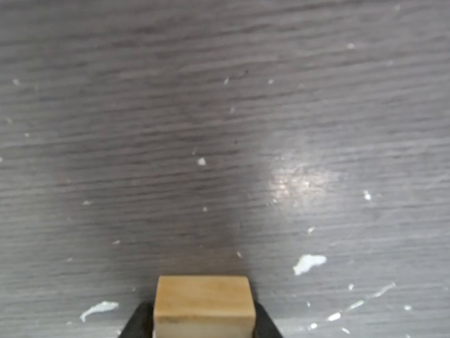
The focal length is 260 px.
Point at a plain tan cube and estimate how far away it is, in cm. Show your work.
Position in the image: (204, 308)
Opposite edges: (154, 326), (254, 326)
Size in the image = 254 - 154 = 100 px
Actual size ≈ 3.0 cm
Distance = focal length × actual size / size in the image = 260 × 3.0 / 100 = 7.8 cm
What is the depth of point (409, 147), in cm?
7.1
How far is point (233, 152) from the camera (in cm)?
7.1
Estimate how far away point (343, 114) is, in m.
0.067
